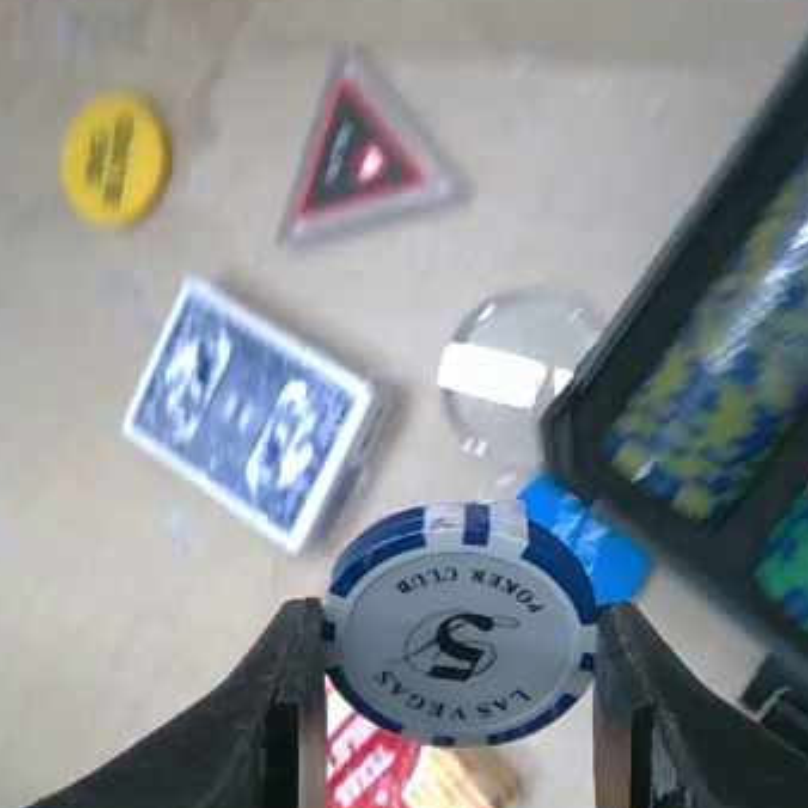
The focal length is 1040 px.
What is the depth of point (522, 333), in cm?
34.8
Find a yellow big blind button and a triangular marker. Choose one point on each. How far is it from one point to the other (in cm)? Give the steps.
Yellow big blind button: pixel (118, 142), depth ~ 40.2 cm
Triangular marker: pixel (378, 178), depth ~ 35.7 cm
Difference across the image ~ 11.0 cm
Depth difference = 40.2 - 35.7 = 4.5 cm
Straight-line distance = sqrt(difference across the image**2 + depth difference**2) = sqrt(11.0**2 + 4.5**2) = 11.9 cm
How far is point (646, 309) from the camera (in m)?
0.282
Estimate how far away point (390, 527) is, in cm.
14.2
